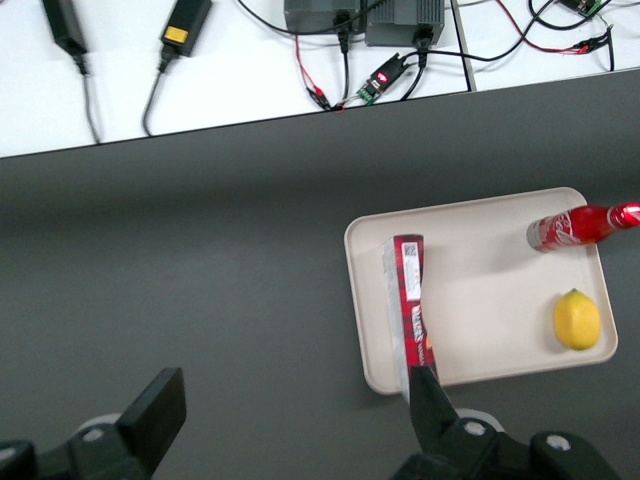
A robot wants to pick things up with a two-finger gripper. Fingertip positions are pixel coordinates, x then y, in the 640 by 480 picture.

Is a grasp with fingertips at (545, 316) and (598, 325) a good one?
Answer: Yes

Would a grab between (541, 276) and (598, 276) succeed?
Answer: No

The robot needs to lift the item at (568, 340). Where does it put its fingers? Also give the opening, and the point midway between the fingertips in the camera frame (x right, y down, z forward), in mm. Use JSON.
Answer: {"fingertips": [[543, 314], [601, 316]], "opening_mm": 84, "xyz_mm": [365, 103, 564]}

